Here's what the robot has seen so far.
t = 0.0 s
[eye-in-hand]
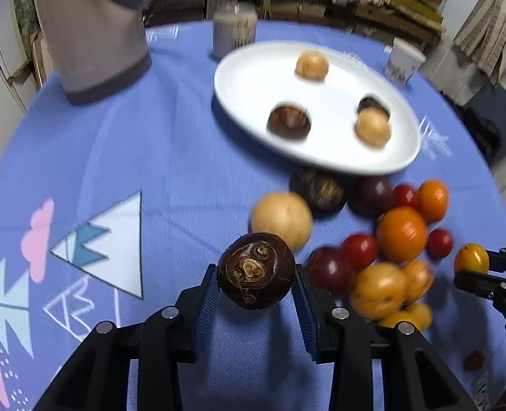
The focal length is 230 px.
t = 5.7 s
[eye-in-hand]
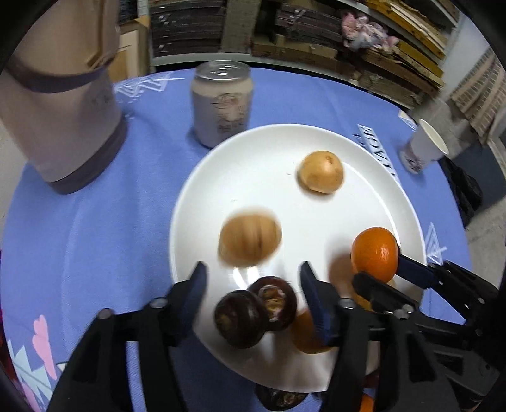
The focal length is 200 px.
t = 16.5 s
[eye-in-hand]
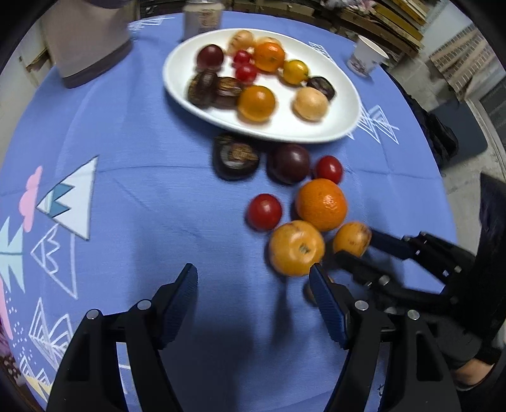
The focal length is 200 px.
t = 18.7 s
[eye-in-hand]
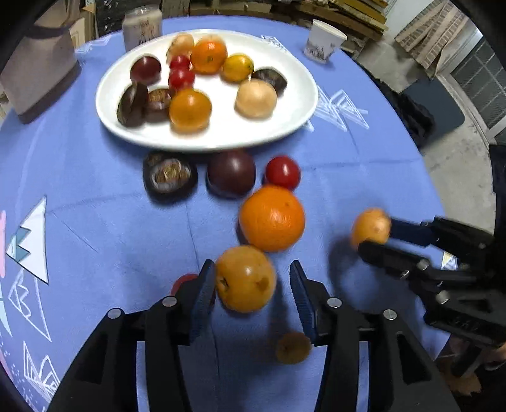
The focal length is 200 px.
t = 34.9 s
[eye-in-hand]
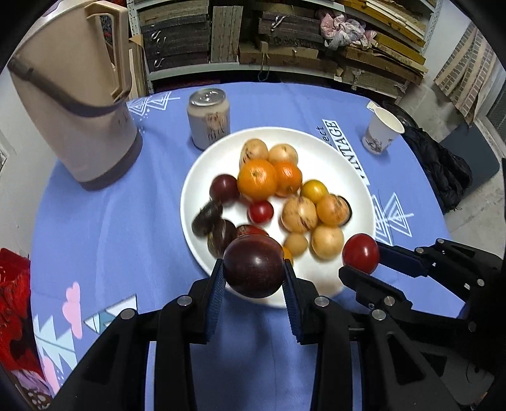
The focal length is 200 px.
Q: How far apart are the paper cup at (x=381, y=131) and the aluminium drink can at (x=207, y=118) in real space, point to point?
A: roughly 31.1 cm
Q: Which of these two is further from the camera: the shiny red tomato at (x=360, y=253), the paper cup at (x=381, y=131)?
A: The paper cup, by depth.
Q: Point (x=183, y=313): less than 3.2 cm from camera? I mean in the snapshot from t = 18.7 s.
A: no
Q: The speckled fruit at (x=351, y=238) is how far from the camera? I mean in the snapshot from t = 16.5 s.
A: Roughly 14.4 cm from the viewpoint.
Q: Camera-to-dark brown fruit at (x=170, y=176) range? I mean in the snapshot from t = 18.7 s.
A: Somewhere near 13.3 cm.
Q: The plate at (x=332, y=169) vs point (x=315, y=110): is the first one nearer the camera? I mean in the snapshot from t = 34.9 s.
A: yes
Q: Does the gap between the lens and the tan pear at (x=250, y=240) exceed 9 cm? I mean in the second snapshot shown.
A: yes
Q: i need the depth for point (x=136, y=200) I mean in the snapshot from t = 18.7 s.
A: Around 14.0 cm.
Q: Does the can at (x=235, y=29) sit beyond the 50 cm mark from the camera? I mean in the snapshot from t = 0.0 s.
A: no
